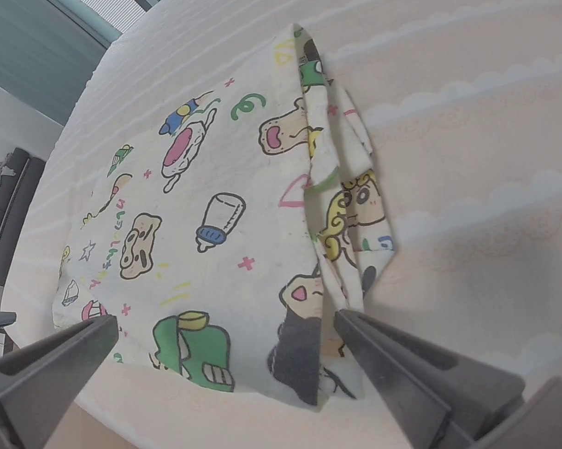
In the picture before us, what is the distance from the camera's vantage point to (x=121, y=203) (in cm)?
17.0

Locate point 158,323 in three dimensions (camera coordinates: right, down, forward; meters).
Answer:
(-0.061, 0.054, 0.111)

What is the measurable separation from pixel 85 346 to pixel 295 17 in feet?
1.10

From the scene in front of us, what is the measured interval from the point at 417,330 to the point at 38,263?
0.56 metres

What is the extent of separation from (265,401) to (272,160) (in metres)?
0.13

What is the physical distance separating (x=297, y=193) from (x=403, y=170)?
0.223 ft

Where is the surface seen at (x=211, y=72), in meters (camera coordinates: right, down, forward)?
(-0.078, -0.188, 0.251)

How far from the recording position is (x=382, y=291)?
118mm

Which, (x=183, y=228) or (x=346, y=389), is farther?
(x=183, y=228)

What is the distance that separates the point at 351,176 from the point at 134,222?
0.489 ft

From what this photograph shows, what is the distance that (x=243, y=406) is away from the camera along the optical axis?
12.0 cm

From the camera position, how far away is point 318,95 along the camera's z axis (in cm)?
13.0

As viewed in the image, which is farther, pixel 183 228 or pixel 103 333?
pixel 183 228

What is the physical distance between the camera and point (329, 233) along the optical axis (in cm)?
11.4

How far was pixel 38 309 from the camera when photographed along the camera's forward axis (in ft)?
0.83

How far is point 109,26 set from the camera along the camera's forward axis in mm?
993

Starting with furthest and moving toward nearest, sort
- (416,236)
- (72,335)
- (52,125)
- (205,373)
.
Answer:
(52,125), (416,236), (205,373), (72,335)

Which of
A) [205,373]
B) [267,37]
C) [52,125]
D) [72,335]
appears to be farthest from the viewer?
[52,125]

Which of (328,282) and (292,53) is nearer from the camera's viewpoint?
(328,282)

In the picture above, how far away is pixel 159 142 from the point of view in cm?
17.6

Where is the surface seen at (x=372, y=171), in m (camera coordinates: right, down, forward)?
(0.052, -0.029, 0.133)

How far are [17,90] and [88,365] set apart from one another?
272.9cm

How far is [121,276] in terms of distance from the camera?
138 mm
